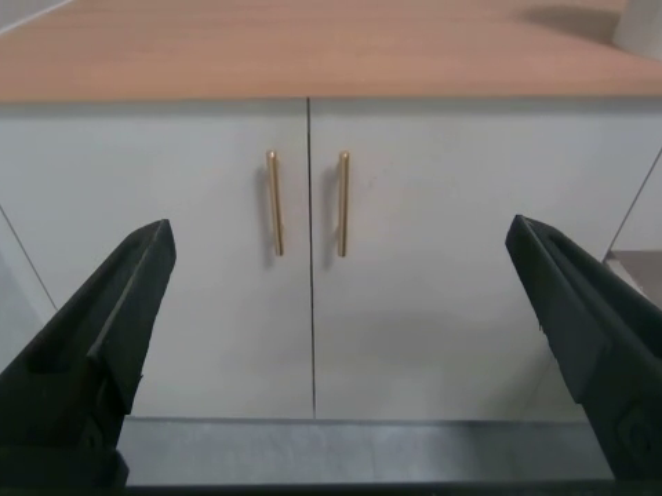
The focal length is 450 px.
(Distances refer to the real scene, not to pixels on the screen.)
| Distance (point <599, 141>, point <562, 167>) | 0.048 metres |
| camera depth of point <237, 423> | 1.062 metres |
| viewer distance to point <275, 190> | 0.542 metres |
